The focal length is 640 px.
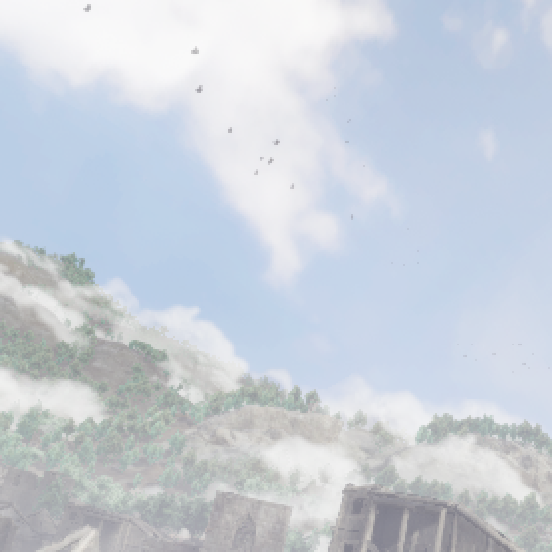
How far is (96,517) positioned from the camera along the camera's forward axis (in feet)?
237

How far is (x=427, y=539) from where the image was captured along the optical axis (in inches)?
1405

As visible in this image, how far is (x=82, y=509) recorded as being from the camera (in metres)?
72.6

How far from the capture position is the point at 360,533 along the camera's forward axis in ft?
119

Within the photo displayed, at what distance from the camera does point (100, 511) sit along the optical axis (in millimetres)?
72993

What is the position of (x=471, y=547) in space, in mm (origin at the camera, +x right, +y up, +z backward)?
(11555, -16330, -34054)

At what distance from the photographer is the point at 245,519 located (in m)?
48.5

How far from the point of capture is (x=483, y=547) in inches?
1326

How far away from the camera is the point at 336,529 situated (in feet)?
121

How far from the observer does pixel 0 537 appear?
1848 inches
